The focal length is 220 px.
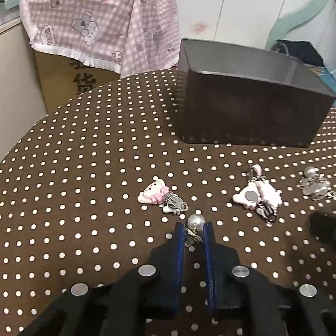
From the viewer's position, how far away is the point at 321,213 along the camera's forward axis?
105mm

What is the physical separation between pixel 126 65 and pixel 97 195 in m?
0.59

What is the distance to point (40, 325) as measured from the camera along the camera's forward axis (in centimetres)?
4.6

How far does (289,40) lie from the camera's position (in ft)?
3.91

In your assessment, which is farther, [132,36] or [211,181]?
[132,36]

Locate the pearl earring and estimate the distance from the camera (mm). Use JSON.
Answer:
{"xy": [195, 221], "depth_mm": 133}

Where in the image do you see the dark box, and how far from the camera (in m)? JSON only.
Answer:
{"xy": [252, 107], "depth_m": 0.163}

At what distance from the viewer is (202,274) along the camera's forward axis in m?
0.12

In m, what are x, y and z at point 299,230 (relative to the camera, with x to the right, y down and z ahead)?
(0.097, 0.047, 0.139)

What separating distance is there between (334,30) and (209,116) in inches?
70.24

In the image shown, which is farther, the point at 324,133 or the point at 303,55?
the point at 303,55

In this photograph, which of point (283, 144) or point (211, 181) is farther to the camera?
point (283, 144)

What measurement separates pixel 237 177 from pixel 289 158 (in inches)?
2.63

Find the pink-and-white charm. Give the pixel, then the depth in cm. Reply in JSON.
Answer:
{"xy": [256, 196], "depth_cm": 14.9}

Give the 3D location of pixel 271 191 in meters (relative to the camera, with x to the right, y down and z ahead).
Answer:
(0.078, 0.017, 0.152)

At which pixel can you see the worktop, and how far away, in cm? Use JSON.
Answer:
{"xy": [53, 220], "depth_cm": 13.5}

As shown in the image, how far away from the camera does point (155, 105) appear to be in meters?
0.23

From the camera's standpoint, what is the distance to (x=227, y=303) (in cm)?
6.0

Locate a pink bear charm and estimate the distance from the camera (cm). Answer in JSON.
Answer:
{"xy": [154, 193], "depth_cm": 14.8}

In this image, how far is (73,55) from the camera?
64.7 centimetres

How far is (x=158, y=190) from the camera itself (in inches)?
5.94

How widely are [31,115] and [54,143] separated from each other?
0.78m
